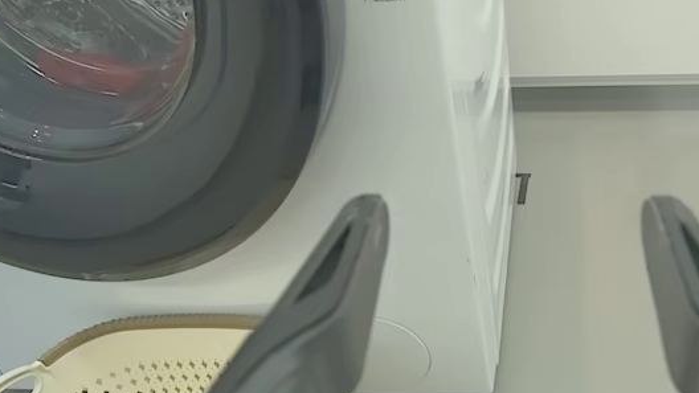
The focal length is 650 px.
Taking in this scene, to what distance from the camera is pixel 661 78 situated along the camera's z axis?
995 mm

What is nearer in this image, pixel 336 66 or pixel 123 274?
pixel 336 66

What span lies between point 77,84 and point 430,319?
0.345 m

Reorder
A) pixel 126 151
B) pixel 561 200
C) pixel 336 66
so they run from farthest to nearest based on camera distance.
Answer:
pixel 561 200
pixel 126 151
pixel 336 66

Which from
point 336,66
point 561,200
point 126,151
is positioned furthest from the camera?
point 561,200

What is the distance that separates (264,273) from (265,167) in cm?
14.7

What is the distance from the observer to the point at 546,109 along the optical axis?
1162 millimetres

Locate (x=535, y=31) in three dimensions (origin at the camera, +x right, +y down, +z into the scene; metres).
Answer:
(0.299, -0.273, 1.020)

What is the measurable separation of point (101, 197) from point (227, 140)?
13.6cm

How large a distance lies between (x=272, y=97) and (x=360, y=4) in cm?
8.4

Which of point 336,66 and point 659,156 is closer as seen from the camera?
point 336,66

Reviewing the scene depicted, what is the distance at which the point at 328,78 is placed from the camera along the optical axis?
17.21 inches

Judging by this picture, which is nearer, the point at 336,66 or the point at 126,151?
the point at 336,66

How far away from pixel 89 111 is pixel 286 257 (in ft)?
0.626

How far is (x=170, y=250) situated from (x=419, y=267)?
0.638 feet

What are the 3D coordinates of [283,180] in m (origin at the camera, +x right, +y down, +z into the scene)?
(-0.045, -0.012, 0.473)

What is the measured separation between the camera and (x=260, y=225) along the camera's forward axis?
51.1 centimetres

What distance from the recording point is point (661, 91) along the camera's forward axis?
44.77 inches

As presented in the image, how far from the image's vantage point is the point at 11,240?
576 millimetres

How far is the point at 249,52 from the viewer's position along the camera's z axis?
43.1cm

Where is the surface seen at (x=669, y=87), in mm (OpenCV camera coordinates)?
(604, -212, 1141)

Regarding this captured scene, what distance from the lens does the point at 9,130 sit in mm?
583

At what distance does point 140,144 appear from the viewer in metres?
0.522
